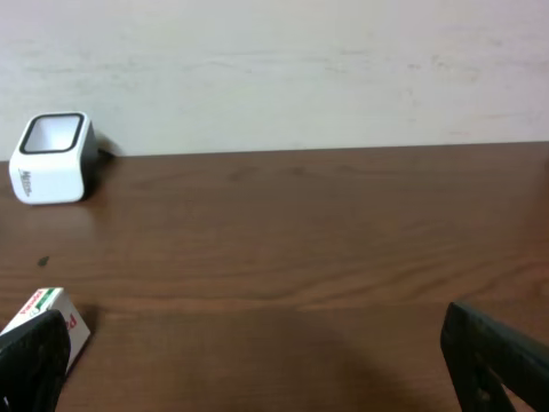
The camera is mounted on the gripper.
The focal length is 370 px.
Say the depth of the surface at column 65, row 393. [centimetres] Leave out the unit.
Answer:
24.7
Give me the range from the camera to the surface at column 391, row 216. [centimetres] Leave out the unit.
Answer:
45.0
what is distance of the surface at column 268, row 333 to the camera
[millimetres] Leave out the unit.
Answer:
298
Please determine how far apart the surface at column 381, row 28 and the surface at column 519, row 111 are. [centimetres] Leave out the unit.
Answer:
28.2
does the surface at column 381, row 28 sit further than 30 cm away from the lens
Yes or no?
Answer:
Yes.
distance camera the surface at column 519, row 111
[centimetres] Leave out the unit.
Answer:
63.3
